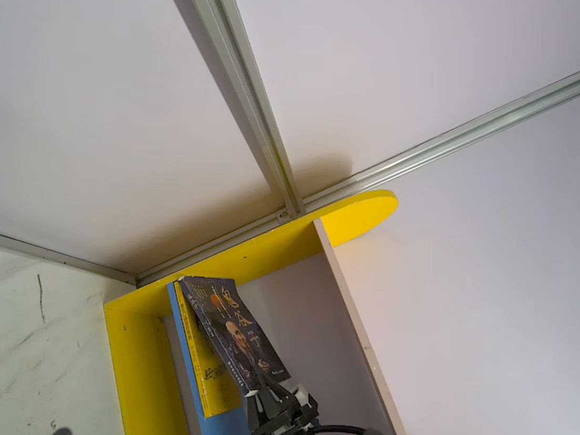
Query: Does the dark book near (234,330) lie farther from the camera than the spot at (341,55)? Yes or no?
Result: Yes.
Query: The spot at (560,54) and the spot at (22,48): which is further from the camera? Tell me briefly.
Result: the spot at (560,54)
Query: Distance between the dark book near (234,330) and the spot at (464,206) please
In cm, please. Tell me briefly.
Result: It comes to 48.2 cm.
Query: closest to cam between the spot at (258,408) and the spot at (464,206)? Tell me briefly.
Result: The spot at (258,408), it seems.
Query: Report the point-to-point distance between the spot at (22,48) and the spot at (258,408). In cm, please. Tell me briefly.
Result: Just about 49.0 cm.
